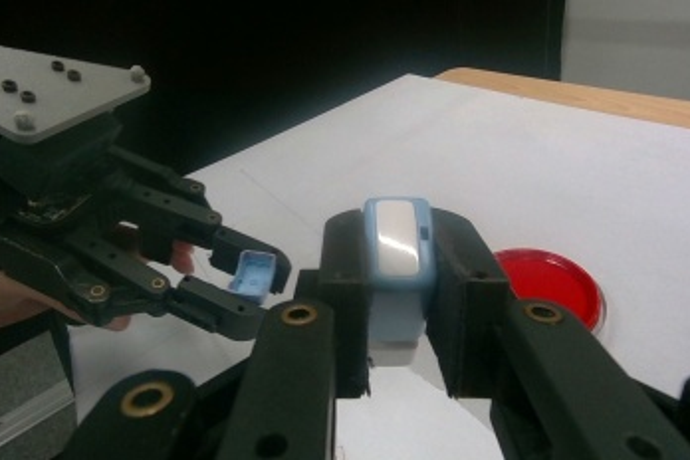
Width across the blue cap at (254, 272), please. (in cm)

1.7

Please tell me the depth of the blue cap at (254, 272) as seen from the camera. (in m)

0.193

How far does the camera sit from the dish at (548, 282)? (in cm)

24.7

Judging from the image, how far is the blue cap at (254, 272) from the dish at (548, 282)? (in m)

0.165

